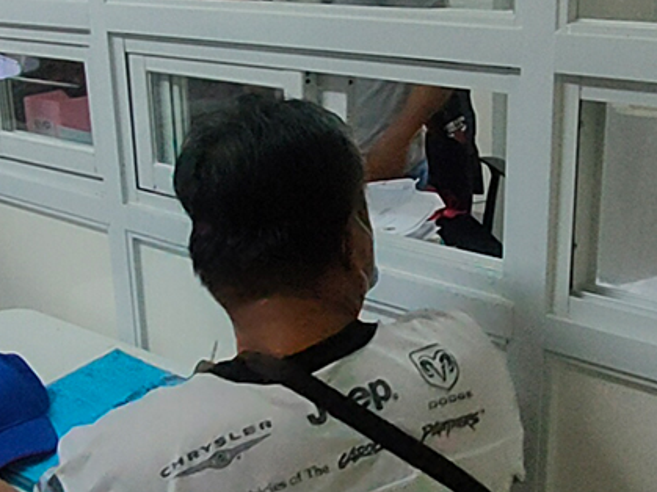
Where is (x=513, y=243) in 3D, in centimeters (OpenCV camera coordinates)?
(22, 0, 115)

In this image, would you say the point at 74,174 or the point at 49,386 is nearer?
the point at 49,386

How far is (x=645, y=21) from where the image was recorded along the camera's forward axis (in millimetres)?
1003

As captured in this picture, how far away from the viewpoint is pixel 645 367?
1.06m

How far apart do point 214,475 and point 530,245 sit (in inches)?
19.3

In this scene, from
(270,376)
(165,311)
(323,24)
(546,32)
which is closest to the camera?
(270,376)

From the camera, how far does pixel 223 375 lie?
0.87 metres

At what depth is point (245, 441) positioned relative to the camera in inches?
32.6

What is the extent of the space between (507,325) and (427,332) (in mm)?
234

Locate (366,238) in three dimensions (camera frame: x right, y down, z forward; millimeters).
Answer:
(38, -7, 987)

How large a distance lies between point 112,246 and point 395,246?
592 mm

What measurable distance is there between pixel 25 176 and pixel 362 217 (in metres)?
1.01

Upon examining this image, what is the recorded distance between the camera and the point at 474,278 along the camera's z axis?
121cm

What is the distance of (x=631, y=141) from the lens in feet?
3.58

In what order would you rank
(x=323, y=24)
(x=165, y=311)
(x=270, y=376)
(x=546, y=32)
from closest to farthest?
(x=270, y=376)
(x=546, y=32)
(x=323, y=24)
(x=165, y=311)

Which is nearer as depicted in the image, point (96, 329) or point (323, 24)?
point (323, 24)

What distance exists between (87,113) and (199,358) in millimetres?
486

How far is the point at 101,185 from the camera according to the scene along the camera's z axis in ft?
5.45

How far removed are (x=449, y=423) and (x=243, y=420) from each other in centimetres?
21

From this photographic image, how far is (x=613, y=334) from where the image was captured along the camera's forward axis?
3.55ft

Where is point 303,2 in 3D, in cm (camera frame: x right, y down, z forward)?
(-3, -32, 129)

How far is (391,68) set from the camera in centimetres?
120

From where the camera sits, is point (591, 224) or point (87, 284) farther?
point (87, 284)
